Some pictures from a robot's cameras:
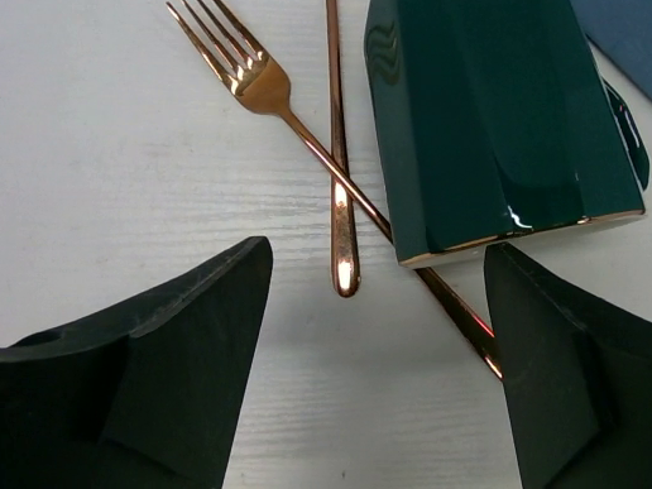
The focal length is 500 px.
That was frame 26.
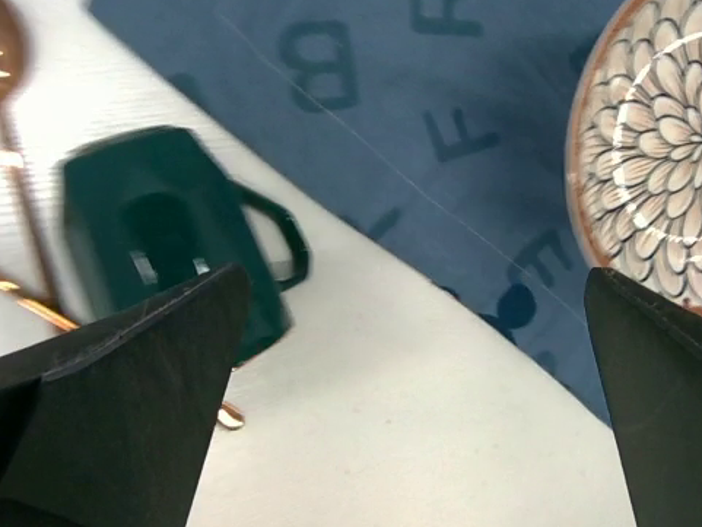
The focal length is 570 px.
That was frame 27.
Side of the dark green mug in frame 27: left.
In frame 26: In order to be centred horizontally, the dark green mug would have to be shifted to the left.
